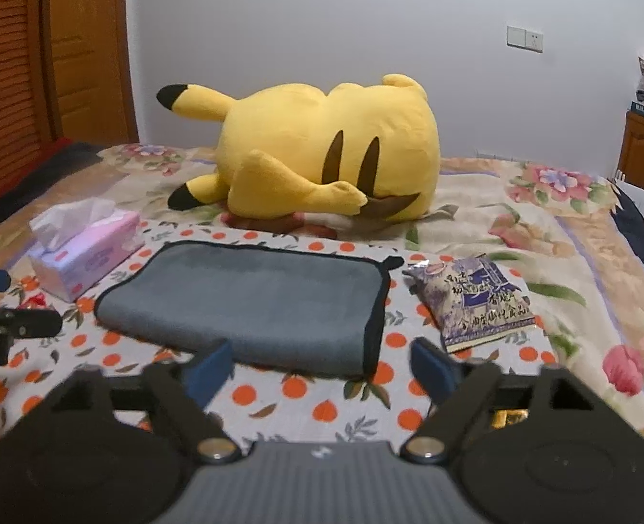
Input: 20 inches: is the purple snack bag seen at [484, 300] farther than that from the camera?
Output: no
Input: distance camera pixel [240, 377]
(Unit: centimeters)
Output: 29.9 centimeters
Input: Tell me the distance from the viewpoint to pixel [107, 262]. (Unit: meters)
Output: 0.426 meters
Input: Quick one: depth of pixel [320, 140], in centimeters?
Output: 53.9 centimeters
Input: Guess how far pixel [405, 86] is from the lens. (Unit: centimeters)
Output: 54.8 centimeters
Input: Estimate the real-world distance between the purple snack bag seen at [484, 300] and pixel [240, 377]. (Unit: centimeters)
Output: 25.6 centimeters
